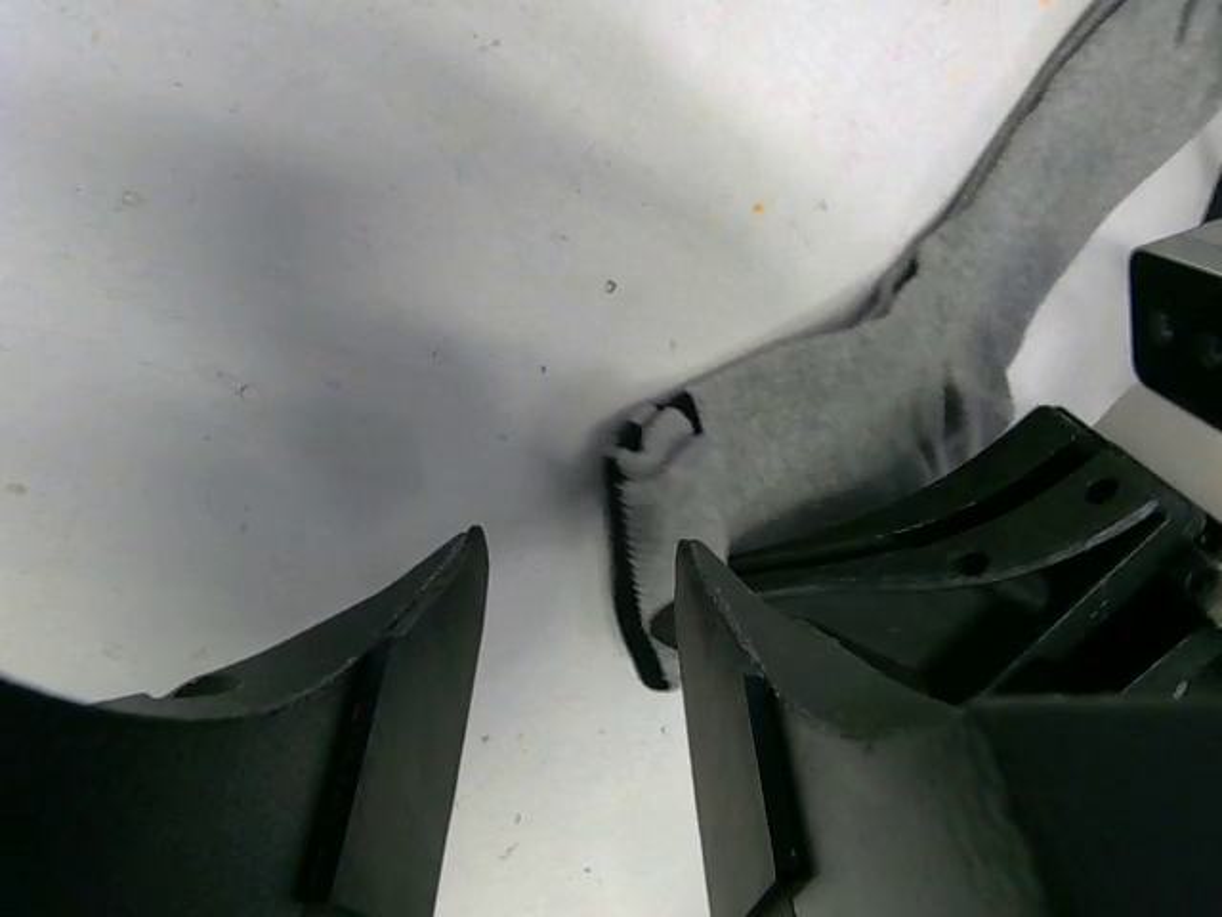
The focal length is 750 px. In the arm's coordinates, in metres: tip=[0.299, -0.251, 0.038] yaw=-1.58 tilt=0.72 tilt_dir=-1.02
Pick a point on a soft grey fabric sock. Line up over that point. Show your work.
Soft grey fabric sock: pixel (812, 430)
Spot straight below the gripper: (505, 488)
Offset right in the picture ≈ 0.095 m
Offset up in the picture ≈ -0.009 m, after correcting for the viewing angle (in raw pixels, the point is above the landing spot)
Picture right, in the arm's axes = (cos(yaw), sin(yaw)) = (cos(-1.58), sin(-1.58)) = (-0.009, -1.000)
Picture up, in the arm's axes = (-sin(yaw), cos(yaw)) = (1.000, -0.009)
Move = offset right · picture right + offset up · picture up = 0.095 · (-0.009, -1.000) + (-0.009) · (1.000, -0.009) = (-0.010, -0.095) m
Target = tip + move = (0.299, -0.251) + (-0.010, -0.095) = (0.289, -0.346) m
Distance to move = √((-0.010)² + (-0.095)²) = 0.096 m
Lined up to begin with (within 0.02 m)? 0.096 ≥ 0.02, so no
